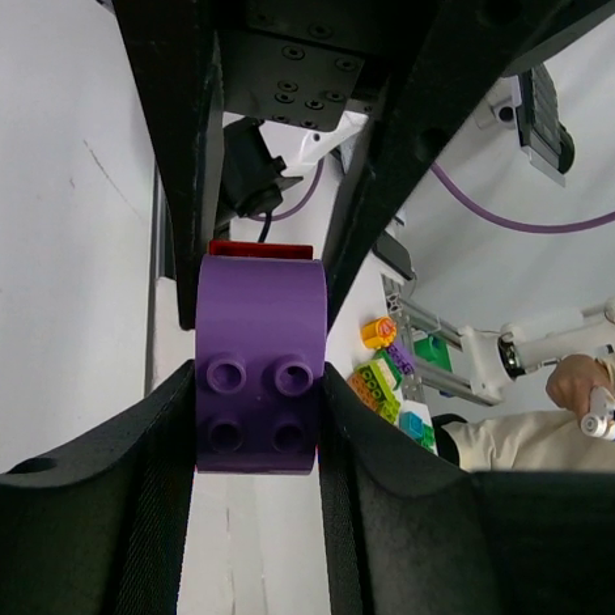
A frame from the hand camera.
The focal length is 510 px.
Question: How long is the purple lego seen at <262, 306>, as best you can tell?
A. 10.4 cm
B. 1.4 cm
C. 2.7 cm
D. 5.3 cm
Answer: D

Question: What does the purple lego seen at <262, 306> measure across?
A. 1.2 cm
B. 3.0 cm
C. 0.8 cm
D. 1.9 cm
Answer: B

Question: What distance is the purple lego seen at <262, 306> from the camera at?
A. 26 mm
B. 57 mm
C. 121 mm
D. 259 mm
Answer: C

